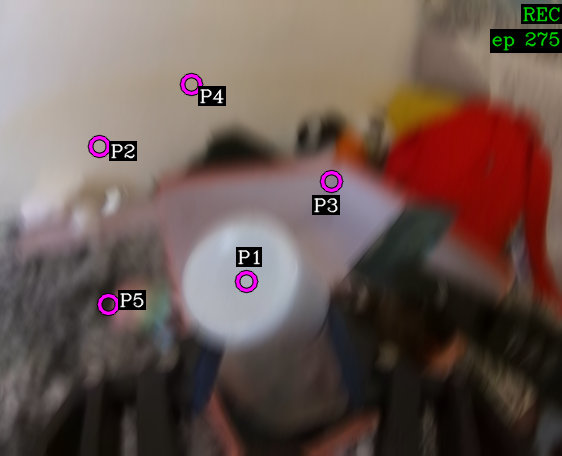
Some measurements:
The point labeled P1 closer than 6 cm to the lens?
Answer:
no
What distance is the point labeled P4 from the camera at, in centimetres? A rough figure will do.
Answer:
about 49 cm
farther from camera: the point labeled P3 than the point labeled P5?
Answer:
yes
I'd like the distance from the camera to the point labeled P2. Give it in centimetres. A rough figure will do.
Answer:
about 47 cm
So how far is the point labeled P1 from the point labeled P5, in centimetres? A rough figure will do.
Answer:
about 30 cm
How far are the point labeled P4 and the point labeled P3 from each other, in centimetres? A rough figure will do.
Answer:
about 40 cm
